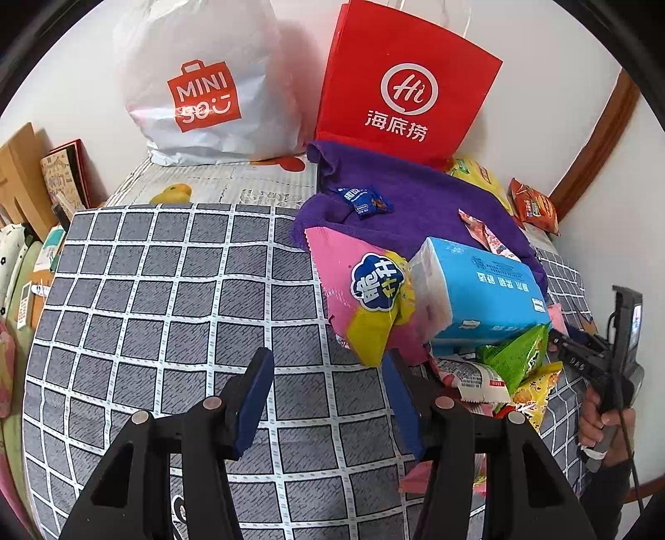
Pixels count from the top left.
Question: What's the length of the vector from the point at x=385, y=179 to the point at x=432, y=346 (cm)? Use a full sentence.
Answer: The segment joining the point at x=385, y=179 and the point at x=432, y=346 has a length of 27.0 cm.

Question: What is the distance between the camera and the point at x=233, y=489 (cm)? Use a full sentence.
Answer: The point at x=233, y=489 has a depth from the camera of 11.5 cm.

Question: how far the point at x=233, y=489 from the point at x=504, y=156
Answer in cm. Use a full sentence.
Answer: The straight-line distance between the point at x=233, y=489 and the point at x=504, y=156 is 70.9 cm.

